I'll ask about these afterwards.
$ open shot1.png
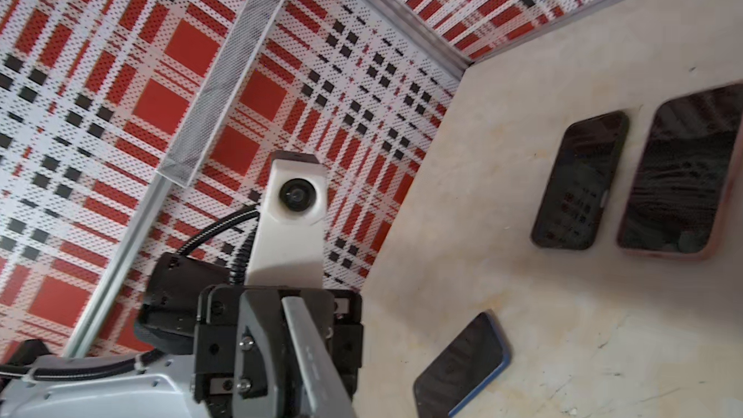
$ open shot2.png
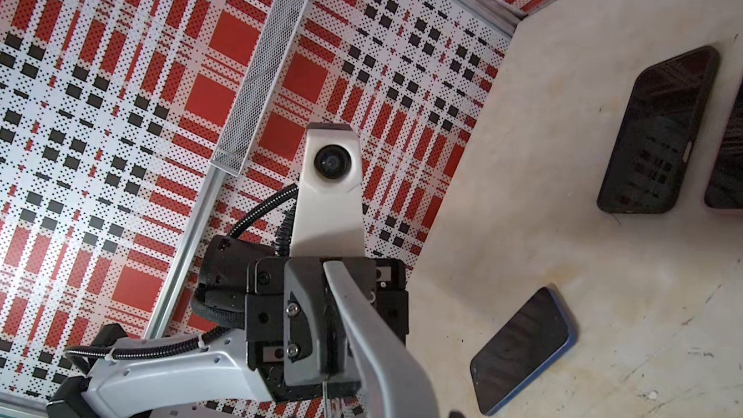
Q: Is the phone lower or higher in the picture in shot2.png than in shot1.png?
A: lower
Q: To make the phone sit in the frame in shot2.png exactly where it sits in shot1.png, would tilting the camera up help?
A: no
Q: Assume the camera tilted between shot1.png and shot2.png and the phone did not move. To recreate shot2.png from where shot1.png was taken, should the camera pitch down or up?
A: up
